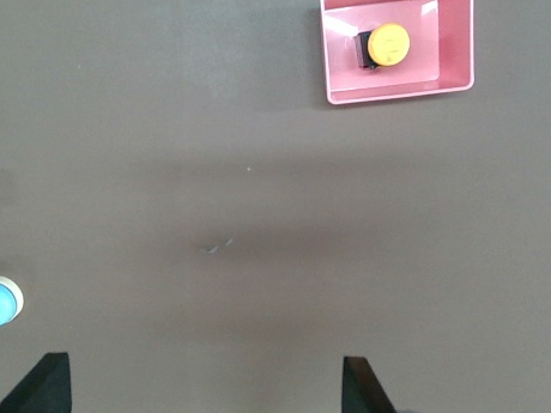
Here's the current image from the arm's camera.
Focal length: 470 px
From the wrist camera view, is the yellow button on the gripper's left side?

No

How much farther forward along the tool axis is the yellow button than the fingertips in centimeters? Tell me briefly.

I'd say 29.3cm.

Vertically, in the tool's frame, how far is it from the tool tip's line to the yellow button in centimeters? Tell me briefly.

The yellow button is 17.6cm up.

